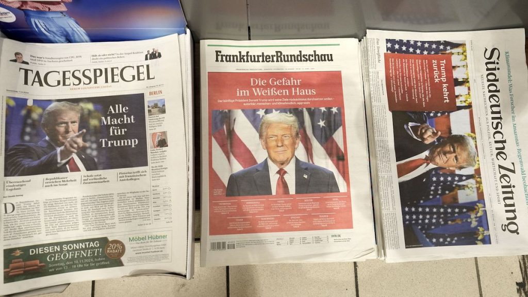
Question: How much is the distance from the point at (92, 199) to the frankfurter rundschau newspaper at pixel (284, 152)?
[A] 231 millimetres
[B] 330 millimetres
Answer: B

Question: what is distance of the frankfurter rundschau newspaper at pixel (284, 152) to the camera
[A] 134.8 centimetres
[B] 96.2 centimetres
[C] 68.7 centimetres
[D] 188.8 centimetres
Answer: C

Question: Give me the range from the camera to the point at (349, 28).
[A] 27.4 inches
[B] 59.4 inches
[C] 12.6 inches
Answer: A

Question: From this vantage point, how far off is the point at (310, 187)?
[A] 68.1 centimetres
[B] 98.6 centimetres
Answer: A

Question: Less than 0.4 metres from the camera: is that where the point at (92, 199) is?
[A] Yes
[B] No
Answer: B

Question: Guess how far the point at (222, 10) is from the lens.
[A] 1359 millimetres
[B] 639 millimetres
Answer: B

